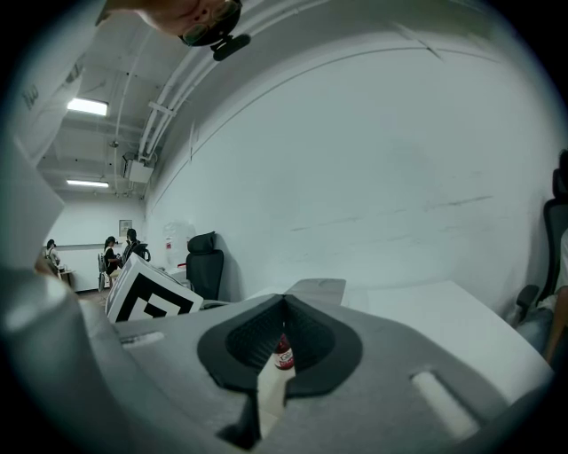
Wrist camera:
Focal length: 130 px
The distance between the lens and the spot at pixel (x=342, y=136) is 55.2 cm.
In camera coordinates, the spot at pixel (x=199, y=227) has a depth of 116.8 cm.
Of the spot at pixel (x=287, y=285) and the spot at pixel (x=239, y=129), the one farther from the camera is the spot at pixel (x=239, y=129).
